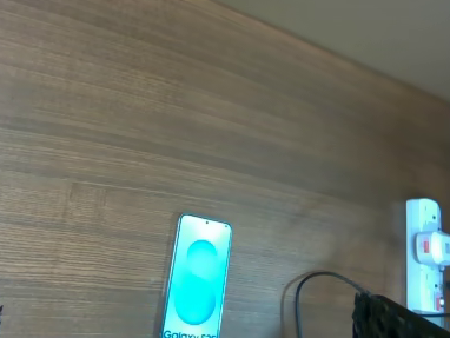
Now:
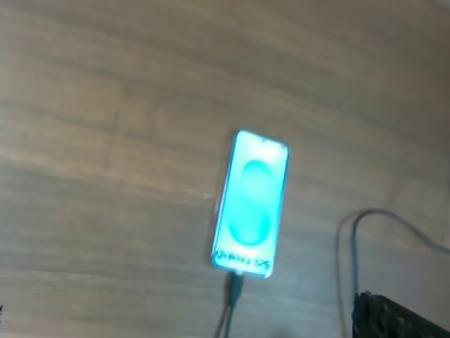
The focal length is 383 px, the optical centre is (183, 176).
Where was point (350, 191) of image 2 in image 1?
[293, 257]
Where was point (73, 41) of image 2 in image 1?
[21, 146]
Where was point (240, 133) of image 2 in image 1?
[185, 217]
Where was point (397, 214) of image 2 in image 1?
[339, 274]
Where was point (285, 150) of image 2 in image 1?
[228, 228]
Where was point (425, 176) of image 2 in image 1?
[365, 233]
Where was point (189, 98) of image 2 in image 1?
[134, 187]
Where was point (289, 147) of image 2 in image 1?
[232, 225]
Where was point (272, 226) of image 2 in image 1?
[218, 302]
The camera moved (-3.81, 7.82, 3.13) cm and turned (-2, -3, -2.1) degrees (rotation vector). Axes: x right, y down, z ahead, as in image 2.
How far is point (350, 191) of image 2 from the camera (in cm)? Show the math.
Same point in image 1: (293, 257)
Lens distortion: small
With the camera's turn undone = (293, 257) rotated by (2, 3, 2.1) degrees = (311, 249)
Disparity in y = 249 - 191 = 58 px
Pixels from centre = 249 - 176 = 73 px
Depth = (focal length * move down - pixels from centre * move ahead) / disparity = (383 * 7.82 - 73 * 3.13) / 58 = (2995.06 - 228.49) / 58 = 2766.57 / 58 = 47.7 cm
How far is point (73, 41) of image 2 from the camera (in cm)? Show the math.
Same point in image 1: (21, 146)
Lens distortion: small
With the camera's turn undone = (21, 146) rotated by (2, 3, 2.1) degrees = (45, 128)
Disparity in y = 128 - 41 = 87 px
Pixels from centre = 128 - 176 = -48 px
Depth = (focal length * move down - pixels from centre * move ahead) / disparity = (383 * 7.82 - (-48) * 3.13) / 87 = (2995.06 - (-150.24)) / 87 = 3145.3 / 87 = 36.2 cm
